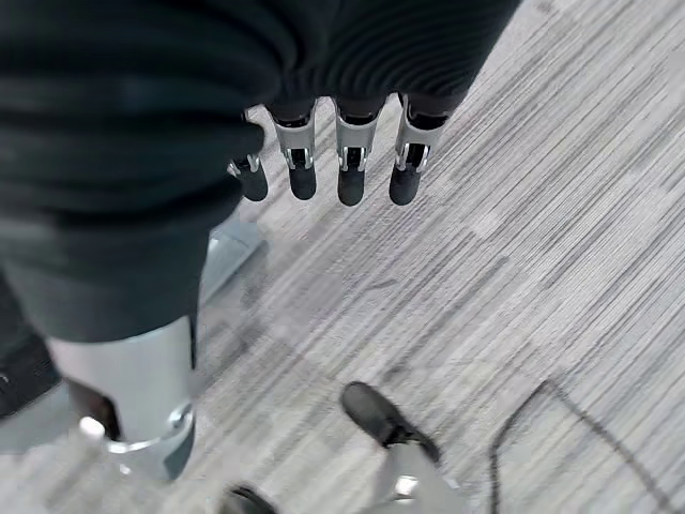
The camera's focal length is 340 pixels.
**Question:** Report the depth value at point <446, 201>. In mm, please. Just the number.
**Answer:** 612

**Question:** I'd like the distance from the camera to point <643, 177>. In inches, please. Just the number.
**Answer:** 22.3

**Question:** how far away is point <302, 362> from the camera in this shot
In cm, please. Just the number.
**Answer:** 59.4

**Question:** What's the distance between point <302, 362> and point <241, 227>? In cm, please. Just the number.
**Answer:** 25.5

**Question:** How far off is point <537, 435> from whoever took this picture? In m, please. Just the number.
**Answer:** 0.519

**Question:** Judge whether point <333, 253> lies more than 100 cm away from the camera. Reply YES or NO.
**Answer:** NO

